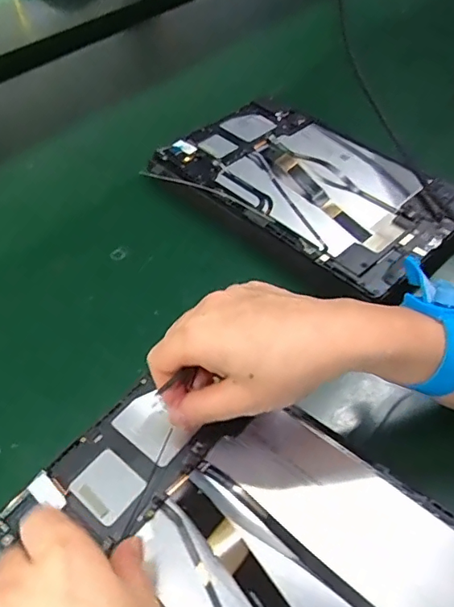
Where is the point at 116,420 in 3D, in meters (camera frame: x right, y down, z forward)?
(-0.062, 0.065, 0.288)

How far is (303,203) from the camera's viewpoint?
1.363 ft

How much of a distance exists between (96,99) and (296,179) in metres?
0.875

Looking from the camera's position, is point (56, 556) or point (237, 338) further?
point (237, 338)

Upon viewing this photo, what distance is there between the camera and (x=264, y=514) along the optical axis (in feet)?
0.807

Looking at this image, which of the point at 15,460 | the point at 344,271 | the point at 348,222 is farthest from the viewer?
the point at 348,222

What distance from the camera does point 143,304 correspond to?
1.223 feet

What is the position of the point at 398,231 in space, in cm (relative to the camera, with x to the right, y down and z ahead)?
(12.9, -5.4, 38.5)

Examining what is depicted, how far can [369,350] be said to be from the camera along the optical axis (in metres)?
0.230

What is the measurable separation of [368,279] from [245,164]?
0.529 feet

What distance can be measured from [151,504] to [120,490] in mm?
19

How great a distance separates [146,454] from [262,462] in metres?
0.062

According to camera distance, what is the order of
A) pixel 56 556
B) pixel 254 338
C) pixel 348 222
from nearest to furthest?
1. pixel 56 556
2. pixel 254 338
3. pixel 348 222

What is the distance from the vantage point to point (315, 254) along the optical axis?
14.59 inches

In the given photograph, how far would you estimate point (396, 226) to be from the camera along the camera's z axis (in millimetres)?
389

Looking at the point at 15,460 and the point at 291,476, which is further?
the point at 15,460

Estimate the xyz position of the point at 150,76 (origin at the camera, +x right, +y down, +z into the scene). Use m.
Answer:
(-0.166, -0.488, 1.085)

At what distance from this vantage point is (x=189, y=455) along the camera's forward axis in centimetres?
27.3

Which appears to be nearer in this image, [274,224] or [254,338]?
[254,338]

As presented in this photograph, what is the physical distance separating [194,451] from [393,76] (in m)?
0.606

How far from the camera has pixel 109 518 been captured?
0.843ft

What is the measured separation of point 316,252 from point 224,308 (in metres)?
0.151

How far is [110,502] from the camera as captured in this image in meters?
0.262
